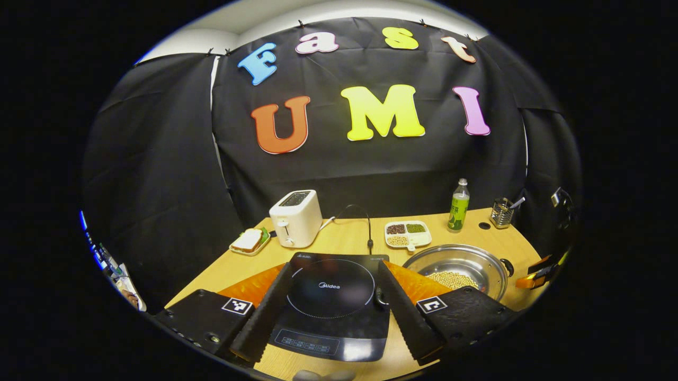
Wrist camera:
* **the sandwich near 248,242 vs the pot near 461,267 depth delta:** 22.4 centimeters
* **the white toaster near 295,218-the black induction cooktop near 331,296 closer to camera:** the black induction cooktop
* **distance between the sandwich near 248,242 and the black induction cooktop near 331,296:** 38.6 centimeters
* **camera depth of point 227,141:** 73.4 centimeters
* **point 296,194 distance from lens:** 62.0 centimeters
